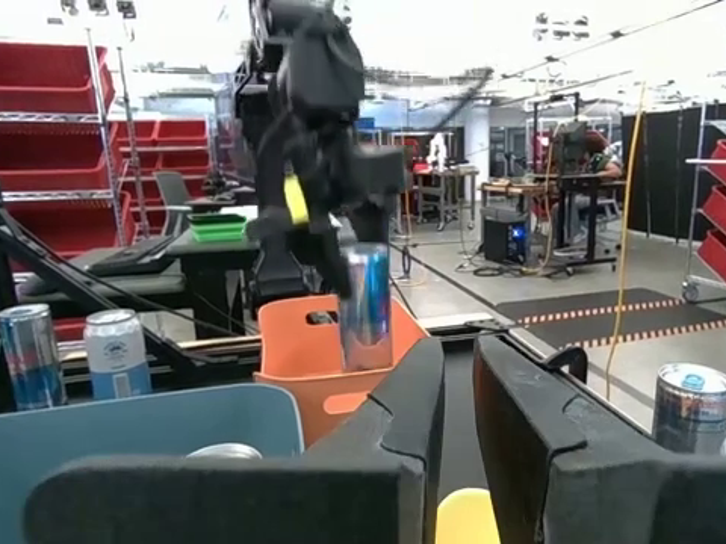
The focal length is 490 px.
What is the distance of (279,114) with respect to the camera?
1.513 feet

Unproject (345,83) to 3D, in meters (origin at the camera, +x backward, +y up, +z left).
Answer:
(-0.388, 0.148, 0.013)

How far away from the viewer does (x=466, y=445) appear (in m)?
0.542

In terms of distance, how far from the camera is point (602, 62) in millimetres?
5141

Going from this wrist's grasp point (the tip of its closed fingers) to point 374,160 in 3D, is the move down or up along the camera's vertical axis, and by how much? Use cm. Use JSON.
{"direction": "up", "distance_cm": 11.7}

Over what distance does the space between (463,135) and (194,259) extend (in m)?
5.078

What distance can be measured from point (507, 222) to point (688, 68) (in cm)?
238.1

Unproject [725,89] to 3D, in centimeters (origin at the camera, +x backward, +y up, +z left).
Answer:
(-431.1, 172.5, -341.7)

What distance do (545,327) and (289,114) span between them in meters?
3.419

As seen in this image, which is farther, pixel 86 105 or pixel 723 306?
pixel 723 306

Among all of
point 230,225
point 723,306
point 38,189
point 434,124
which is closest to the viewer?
point 230,225

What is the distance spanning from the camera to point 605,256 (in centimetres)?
530.7

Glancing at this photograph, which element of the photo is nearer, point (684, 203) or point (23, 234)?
point (23, 234)

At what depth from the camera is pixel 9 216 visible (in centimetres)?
69.8

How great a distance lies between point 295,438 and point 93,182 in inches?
92.71

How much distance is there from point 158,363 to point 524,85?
559.5 cm

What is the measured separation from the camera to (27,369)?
0.664 meters

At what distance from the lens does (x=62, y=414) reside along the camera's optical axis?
0.406 m

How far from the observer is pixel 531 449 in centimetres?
6.7

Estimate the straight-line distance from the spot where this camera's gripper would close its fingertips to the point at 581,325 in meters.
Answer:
3.773

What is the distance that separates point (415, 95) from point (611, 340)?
11.413 ft

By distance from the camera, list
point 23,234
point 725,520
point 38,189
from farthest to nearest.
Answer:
point 38,189 → point 23,234 → point 725,520

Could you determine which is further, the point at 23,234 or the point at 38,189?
the point at 38,189

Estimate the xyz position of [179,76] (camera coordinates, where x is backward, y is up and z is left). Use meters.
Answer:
(-4.808, 1.857, 1.728)

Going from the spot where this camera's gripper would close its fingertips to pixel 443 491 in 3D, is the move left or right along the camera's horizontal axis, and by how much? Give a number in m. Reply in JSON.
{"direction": "right", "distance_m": 0.059}

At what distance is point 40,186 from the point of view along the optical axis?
2.290m

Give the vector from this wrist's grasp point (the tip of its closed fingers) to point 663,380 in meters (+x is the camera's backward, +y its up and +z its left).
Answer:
(-0.272, -0.069, -0.226)
